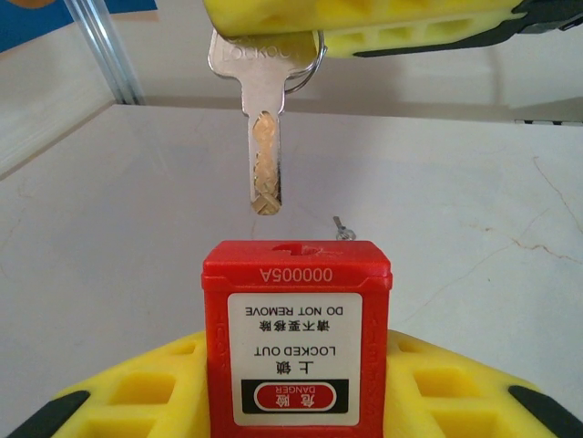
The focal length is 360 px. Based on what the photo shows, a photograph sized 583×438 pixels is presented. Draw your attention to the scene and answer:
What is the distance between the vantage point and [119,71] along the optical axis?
63.1 cm

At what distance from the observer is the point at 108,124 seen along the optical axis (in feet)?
1.858

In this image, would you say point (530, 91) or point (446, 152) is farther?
point (530, 91)

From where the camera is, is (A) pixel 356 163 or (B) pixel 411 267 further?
(A) pixel 356 163

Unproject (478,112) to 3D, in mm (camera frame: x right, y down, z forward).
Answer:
(255, -144, 485)

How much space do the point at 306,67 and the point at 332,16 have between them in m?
0.013

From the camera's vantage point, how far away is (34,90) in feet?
1.722

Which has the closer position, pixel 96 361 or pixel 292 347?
pixel 292 347

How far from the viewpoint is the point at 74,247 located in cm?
35.8

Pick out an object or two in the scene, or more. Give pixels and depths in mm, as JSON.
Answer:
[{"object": "red plastic padlock", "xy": [296, 342], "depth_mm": 73}, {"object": "silvery key", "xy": [265, 151], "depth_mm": 80}]

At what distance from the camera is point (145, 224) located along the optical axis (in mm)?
369

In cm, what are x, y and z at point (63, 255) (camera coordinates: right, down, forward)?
(-22.6, 3.7, 35.1)

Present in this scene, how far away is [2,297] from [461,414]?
392 millimetres

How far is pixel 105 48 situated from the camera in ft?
1.981

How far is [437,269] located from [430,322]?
0.158 ft

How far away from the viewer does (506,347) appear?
0.225m

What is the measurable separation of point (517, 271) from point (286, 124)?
0.326 metres

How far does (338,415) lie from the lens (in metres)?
0.074
